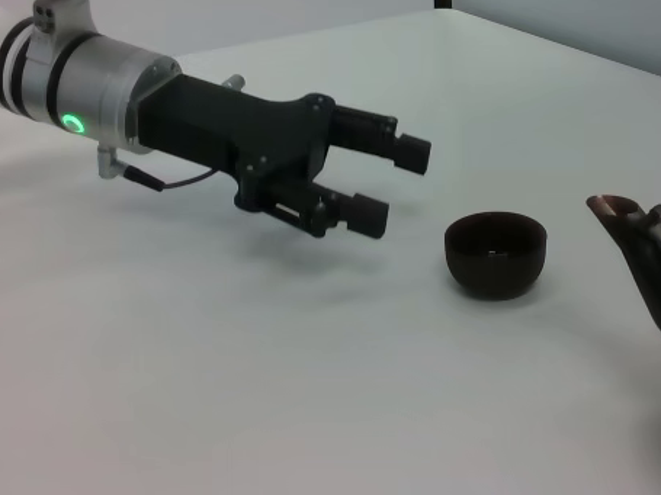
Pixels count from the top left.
Going straight to the cup from the spout, does the wrist move toward the image's right or left side? -> Left
After turning the printed photo 360 degrees, which side of the spout is the cup on, left or right? -> Left
If two balls were rolled at equal speed straight from the camera, one to the cup and one to the spout, which object would be hit later, the spout or the cup? -> The cup
